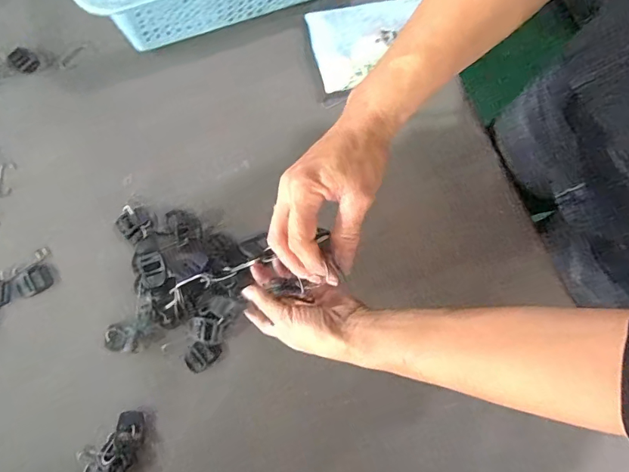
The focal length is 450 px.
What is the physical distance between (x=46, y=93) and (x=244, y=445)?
478mm

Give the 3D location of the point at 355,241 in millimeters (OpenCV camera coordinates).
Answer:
(29, 4, 322)

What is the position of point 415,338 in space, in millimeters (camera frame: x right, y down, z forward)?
(76, 78, 348)

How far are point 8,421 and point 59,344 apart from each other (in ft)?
0.291

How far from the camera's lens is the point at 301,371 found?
1.604ft

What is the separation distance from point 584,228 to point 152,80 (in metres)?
0.522

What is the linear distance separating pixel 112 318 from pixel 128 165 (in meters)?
0.179

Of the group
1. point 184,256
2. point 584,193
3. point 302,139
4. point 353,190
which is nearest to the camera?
point 353,190

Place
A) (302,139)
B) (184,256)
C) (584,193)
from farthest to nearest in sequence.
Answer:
(302,139)
(184,256)
(584,193)

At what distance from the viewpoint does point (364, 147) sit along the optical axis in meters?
0.309

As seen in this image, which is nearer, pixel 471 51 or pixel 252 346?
pixel 471 51

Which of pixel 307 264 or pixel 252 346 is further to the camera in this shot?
pixel 252 346

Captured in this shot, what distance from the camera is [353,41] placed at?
0.574 metres

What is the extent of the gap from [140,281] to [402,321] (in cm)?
29.5

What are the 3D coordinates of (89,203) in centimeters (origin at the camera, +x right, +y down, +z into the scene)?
(-26.4, -3.8, 51.7)

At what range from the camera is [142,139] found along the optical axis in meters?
0.534

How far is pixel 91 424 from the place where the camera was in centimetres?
46.3

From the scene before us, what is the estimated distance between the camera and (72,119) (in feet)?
1.751

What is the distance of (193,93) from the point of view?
55.7cm

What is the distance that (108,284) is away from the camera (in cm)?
50.1

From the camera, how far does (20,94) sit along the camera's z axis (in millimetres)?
538

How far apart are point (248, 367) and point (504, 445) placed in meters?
0.274

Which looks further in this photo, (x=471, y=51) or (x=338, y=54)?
(x=338, y=54)
